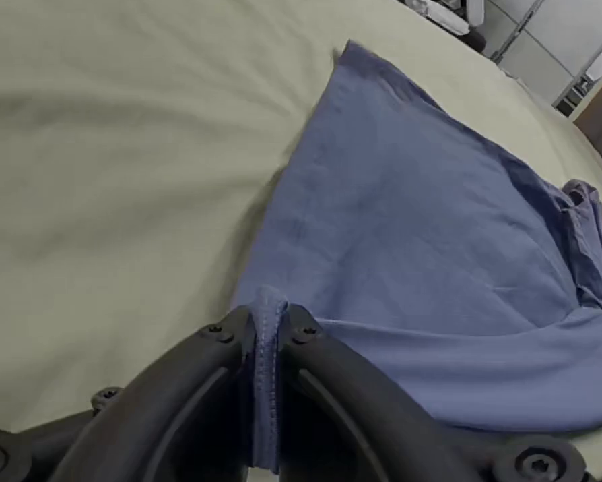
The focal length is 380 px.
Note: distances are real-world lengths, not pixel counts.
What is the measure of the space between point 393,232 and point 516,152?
470 mm

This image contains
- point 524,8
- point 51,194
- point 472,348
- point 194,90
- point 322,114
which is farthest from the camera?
point 524,8

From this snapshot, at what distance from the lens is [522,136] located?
25.35 inches

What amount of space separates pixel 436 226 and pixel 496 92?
0.715m

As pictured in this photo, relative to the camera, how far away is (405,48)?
0.588 m

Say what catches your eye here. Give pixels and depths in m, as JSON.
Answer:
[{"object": "shirt", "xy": [426, 257], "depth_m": 0.218}]

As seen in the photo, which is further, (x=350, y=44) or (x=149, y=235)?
(x=350, y=44)

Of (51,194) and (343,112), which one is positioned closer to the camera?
(51,194)

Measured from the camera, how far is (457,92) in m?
0.578

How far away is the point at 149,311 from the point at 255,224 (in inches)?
3.15

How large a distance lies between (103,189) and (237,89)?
14.5 cm

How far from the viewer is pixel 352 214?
0.687 ft

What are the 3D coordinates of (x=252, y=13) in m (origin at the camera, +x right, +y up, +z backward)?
(-0.054, 0.256, -0.376)

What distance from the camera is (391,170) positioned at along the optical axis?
25.3 cm

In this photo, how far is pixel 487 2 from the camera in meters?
3.366

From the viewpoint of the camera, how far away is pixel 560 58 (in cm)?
244.8

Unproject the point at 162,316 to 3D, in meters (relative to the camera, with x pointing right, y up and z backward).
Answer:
(-0.060, -0.035, -0.162)

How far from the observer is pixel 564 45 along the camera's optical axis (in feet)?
7.870
